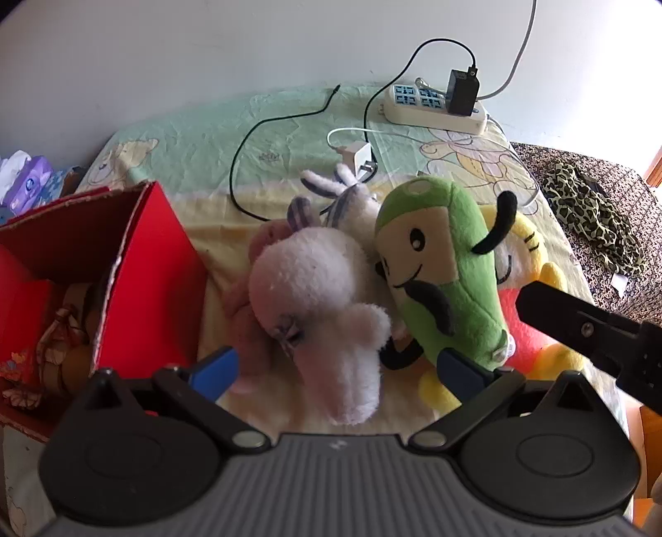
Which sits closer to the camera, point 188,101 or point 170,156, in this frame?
point 170,156
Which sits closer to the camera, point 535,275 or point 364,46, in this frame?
point 535,275
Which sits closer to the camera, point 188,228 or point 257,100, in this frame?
point 188,228
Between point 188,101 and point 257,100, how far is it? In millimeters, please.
around 151 millimetres
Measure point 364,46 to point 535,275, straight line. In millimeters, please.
around 484 millimetres
